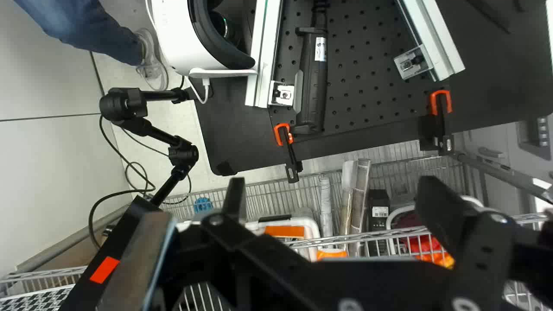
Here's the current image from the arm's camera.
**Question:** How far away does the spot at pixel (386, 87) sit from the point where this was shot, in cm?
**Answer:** The camera is 53.7 cm from the spot at pixel (386, 87).

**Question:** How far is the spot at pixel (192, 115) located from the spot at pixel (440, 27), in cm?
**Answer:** roughly 114.3 cm

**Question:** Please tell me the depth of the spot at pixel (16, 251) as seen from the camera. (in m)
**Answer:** That's 0.966 m.

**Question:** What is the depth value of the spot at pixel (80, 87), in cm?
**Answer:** 133.9 cm from the camera.

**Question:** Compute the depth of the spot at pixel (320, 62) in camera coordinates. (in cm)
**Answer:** The camera is 51.9 cm from the spot at pixel (320, 62).

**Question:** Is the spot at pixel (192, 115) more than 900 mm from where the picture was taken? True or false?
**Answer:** True

